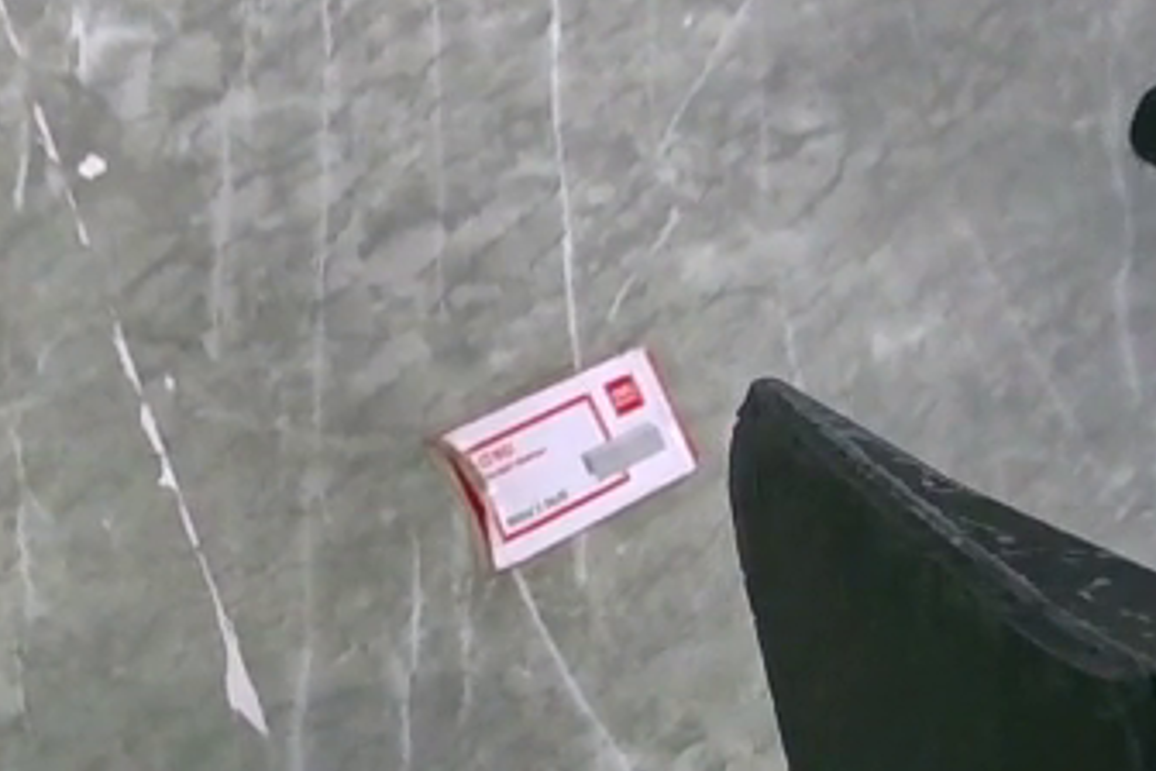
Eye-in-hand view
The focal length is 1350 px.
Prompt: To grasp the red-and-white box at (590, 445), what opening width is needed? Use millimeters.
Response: 38 millimeters.

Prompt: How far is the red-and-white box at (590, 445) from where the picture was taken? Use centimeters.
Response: 37.1 centimeters.

